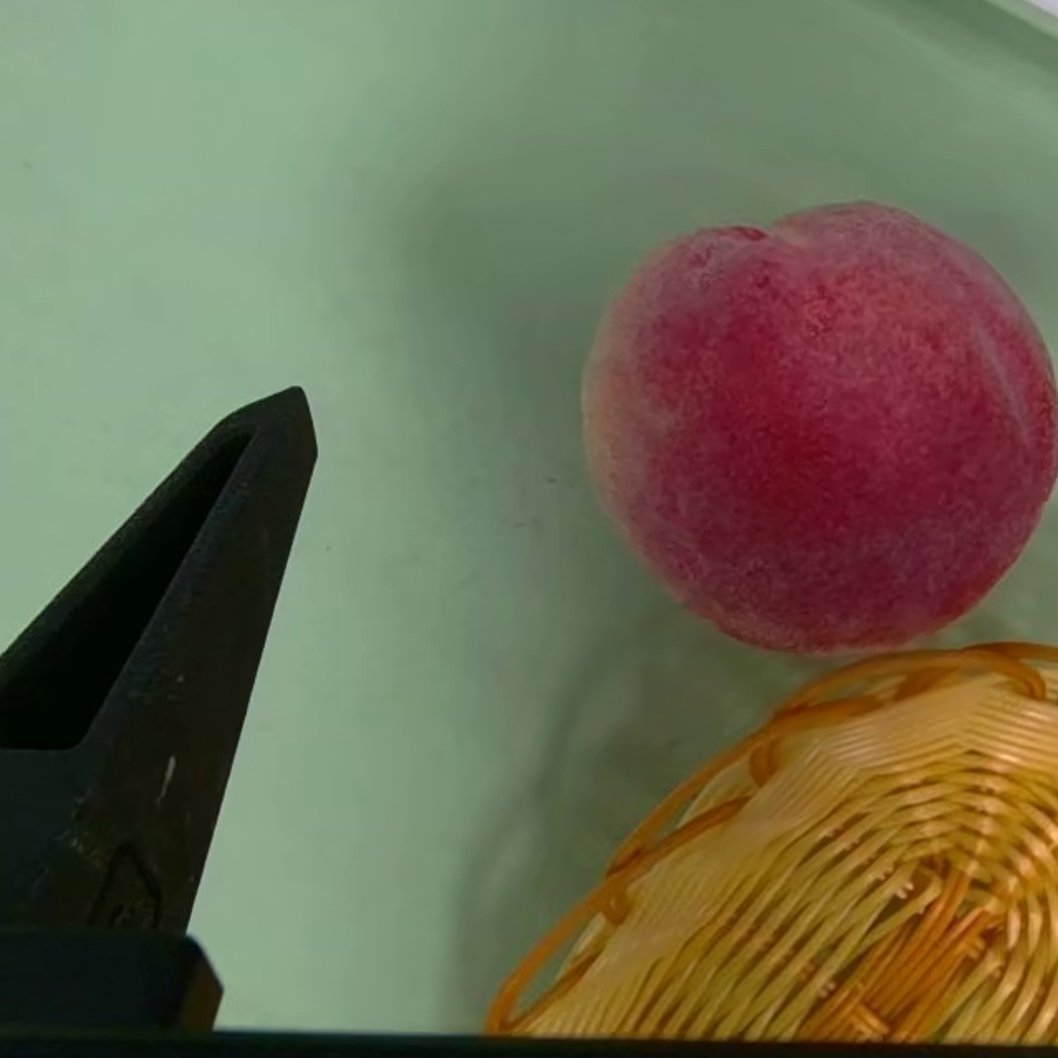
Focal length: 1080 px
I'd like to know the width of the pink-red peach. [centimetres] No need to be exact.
7cm
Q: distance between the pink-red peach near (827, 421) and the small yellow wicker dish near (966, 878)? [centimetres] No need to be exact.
10cm
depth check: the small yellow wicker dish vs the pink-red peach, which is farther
the small yellow wicker dish
